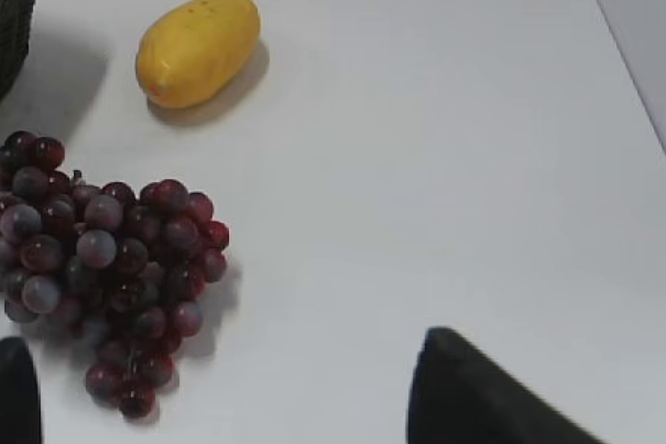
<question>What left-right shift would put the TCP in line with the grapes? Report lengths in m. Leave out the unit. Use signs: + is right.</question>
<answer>-0.06</answer>
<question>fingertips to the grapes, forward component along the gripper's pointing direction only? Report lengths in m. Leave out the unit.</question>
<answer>0.21</answer>
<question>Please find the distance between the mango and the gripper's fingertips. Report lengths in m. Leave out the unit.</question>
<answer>0.38</answer>
